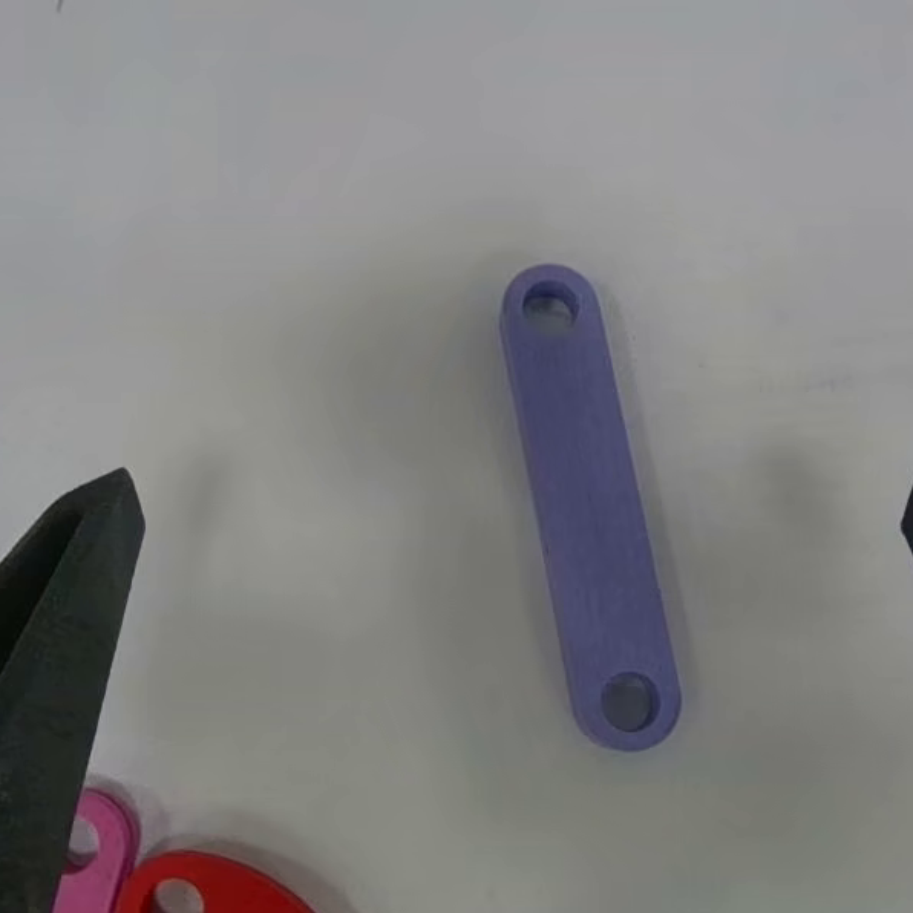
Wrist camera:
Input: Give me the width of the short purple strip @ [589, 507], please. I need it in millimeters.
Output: 19 mm
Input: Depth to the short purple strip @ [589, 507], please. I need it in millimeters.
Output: 173 mm
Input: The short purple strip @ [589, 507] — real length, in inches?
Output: 3.4 in
